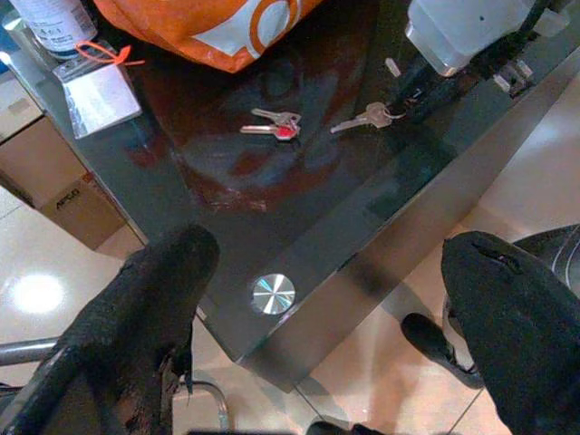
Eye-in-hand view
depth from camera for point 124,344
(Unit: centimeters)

Its depth is about 6.2 cm.

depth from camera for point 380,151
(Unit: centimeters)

Its depth is about 29.0 cm.

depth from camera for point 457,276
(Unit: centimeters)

Its depth is about 9.3 cm.

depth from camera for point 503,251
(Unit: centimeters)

Its depth is about 8.3 cm.

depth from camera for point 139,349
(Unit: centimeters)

Its depth is about 6.5 cm.

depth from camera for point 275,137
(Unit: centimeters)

Its depth is about 30.5 cm.

